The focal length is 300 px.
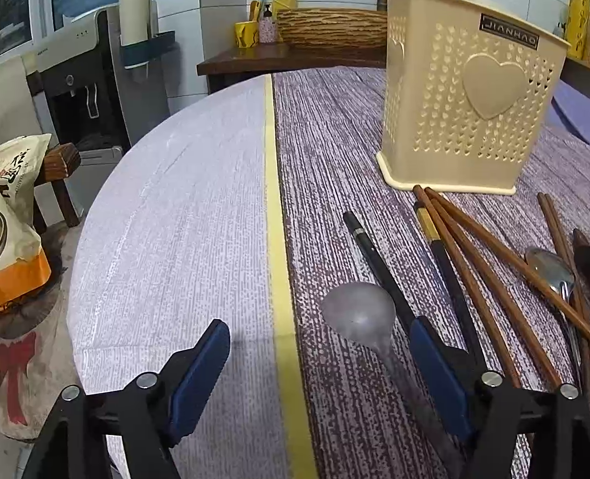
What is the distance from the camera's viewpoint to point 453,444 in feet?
0.295

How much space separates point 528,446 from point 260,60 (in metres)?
0.874

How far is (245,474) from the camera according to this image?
0.090m

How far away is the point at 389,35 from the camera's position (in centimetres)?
17.4

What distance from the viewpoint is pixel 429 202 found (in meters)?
0.196

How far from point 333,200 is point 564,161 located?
1.200 feet

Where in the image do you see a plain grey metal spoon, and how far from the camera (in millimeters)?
(360, 311), 143 millimeters

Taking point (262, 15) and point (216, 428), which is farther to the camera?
point (262, 15)

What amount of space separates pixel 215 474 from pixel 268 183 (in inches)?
7.87

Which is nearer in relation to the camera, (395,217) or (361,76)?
(395,217)

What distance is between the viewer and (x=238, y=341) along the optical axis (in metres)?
0.136

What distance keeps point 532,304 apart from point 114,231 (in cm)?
29.9

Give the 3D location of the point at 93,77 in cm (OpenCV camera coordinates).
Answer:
(-54.8, -42.6, 55.6)

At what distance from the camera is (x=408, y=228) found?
0.615 ft

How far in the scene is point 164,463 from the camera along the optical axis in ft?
0.142

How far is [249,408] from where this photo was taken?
0.112 meters

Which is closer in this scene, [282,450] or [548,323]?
[282,450]

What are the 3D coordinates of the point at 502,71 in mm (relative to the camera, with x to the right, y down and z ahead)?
(137, -116, 137)
